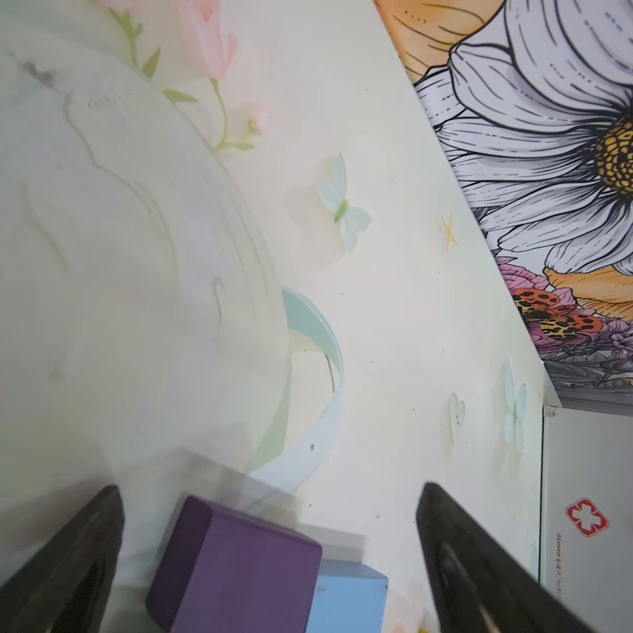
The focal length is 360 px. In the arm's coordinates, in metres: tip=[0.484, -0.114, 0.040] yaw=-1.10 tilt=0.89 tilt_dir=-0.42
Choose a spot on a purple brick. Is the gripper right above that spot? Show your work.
Purple brick: pixel (235, 564)
Spot straight below the gripper: (207, 470)
Offset right in the image ≈ 0.000 m
Offset up in the image ≈ -0.022 m
Image right, in the arm's axes = (cos(yaw), sin(yaw)) = (cos(-1.10), sin(-1.10)) = (0.454, -0.891)
Image up, in the arm's axes = (-sin(yaw), cos(yaw)) = (0.891, 0.454)
Move = offset right · image right + offset up · image up = 0.000 · (0.454, -0.891) + (-0.022) · (0.891, 0.454) = (-0.020, -0.010) m
Goal = tip + move = (0.484, -0.114) + (-0.020, -0.010) = (0.464, -0.124) m
Distance to move = √((-0.020)² + (-0.010)²) = 0.022 m
Lined up (within 0.02 m)? 0.022 ≥ 0.02, so no
